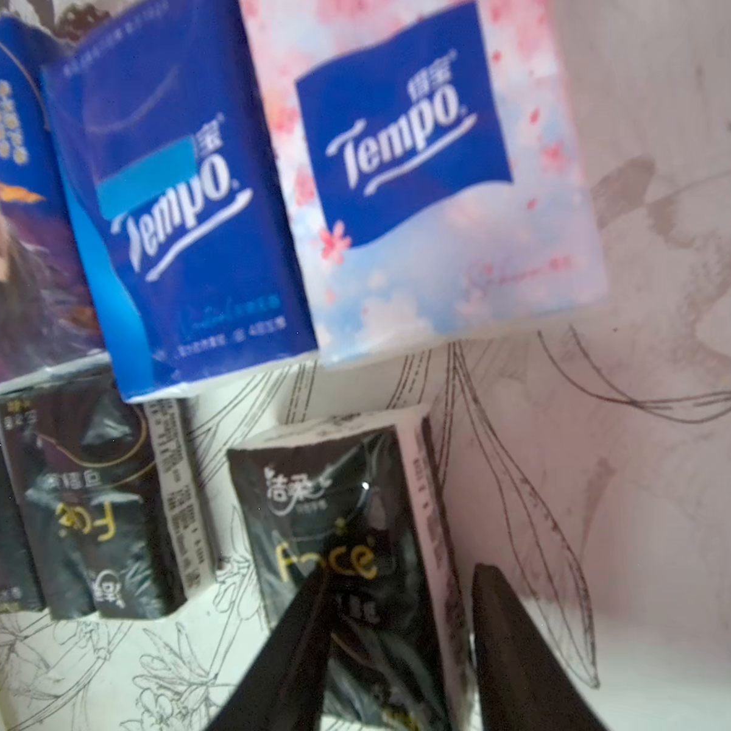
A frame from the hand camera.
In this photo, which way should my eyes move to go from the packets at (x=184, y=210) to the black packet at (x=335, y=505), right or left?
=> right
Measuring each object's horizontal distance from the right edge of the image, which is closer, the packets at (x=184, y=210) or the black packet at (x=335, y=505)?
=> the black packet
